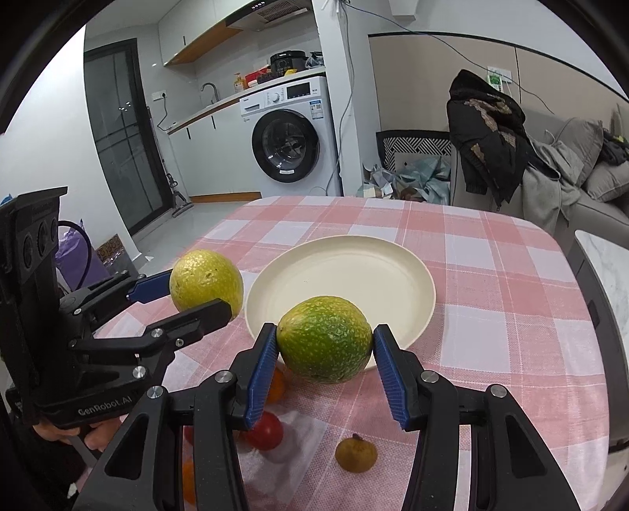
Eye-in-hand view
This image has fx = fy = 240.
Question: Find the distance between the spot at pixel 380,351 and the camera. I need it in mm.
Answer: 102 millimeters

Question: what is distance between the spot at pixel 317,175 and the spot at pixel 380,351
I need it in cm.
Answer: 142.3 centimeters

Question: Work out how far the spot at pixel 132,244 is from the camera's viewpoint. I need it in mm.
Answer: 1301 millimeters

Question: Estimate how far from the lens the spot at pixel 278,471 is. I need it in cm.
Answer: 13.1 centimeters

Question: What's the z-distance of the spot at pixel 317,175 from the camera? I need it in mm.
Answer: 1381 millimeters

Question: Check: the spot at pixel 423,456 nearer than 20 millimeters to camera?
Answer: no

